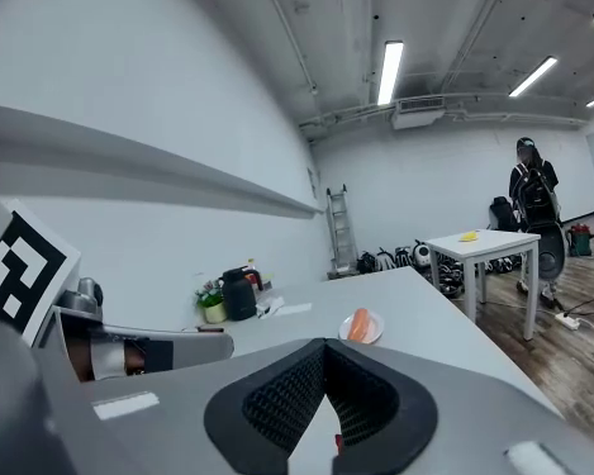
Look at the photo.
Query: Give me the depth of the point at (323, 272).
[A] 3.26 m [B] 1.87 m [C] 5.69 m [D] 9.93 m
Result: A
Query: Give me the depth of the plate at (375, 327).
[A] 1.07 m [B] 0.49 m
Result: B
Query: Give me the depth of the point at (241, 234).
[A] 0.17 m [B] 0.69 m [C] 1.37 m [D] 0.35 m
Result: C
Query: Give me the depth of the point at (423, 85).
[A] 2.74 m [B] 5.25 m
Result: A
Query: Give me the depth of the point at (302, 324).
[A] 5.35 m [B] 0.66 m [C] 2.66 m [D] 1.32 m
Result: B
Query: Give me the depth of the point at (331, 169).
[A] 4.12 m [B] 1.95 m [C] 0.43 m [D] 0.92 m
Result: A
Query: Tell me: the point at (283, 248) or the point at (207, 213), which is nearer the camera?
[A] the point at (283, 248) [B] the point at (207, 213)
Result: B
